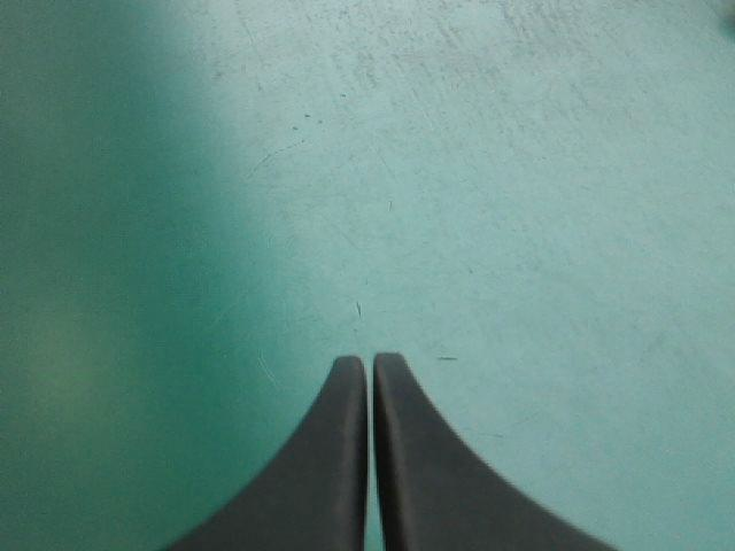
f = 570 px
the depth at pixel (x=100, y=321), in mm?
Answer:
299 mm
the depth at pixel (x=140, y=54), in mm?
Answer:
421 mm
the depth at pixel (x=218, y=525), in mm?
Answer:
63 mm
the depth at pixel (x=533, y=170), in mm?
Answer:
337 mm
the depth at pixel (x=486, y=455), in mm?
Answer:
251 mm
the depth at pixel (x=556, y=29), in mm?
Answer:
406 mm
